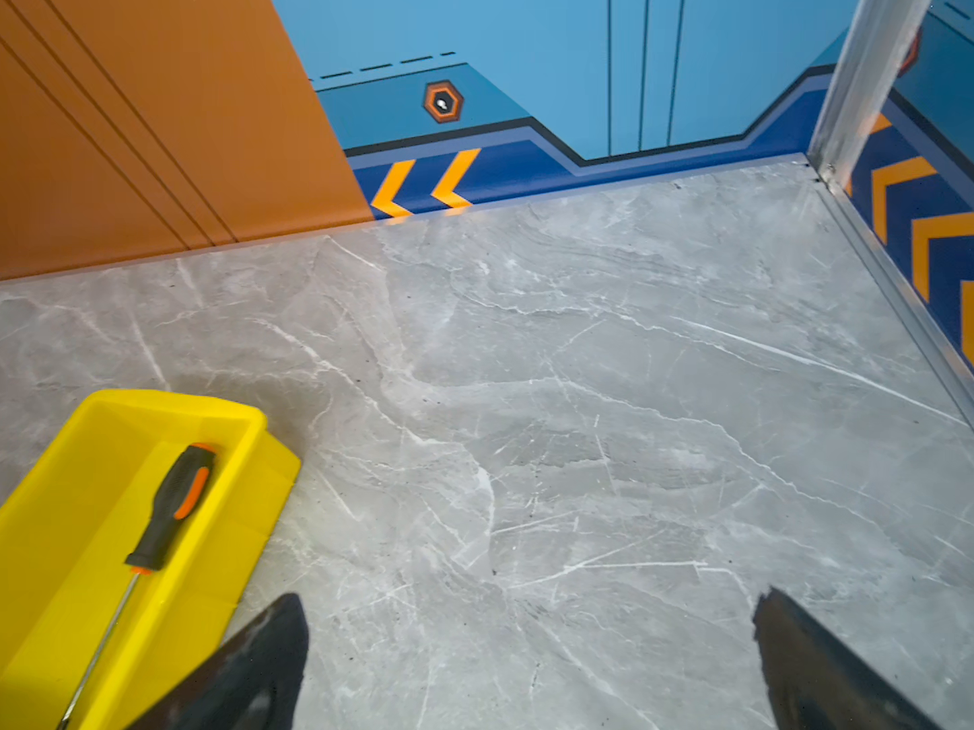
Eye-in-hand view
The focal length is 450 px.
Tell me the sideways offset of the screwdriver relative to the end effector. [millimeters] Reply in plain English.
286 millimetres left, roughly.
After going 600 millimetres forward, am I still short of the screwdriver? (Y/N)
N
